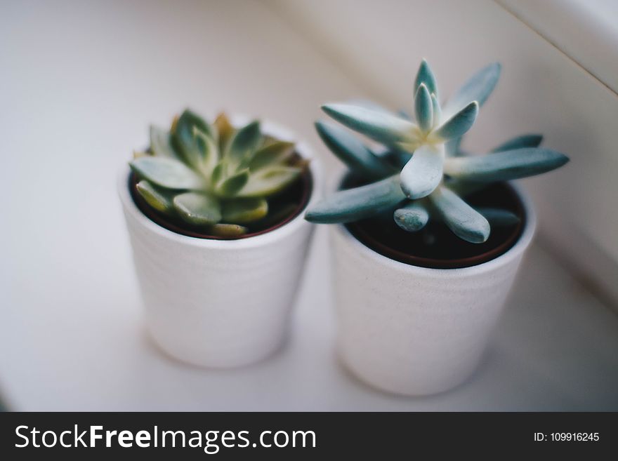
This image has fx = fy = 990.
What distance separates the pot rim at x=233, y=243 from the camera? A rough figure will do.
311 millimetres

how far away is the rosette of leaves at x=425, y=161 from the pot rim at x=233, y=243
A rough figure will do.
65 millimetres

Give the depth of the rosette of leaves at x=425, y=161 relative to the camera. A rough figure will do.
298 millimetres

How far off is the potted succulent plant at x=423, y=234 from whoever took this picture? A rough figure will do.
322 millimetres

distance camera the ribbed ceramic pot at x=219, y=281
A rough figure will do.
319 millimetres

